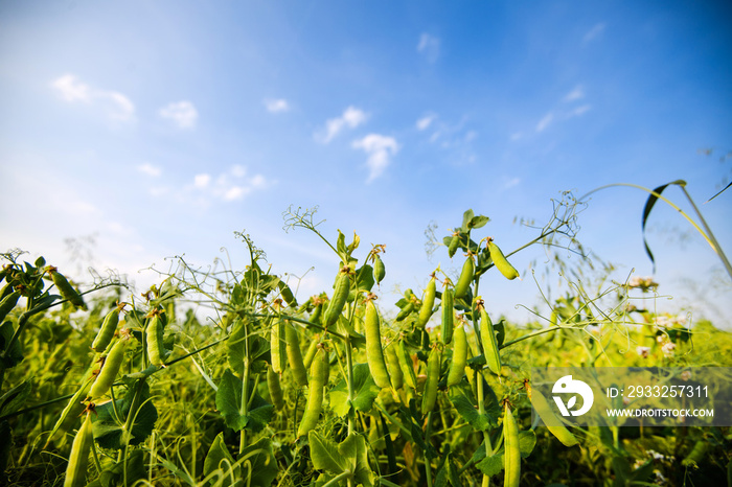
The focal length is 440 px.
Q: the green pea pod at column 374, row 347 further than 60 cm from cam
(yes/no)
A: No
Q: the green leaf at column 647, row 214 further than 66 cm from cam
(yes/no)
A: No
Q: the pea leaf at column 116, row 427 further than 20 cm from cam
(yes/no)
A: Yes
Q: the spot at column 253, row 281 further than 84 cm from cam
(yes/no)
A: No
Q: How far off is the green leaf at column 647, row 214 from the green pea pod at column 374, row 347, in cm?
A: 24 cm
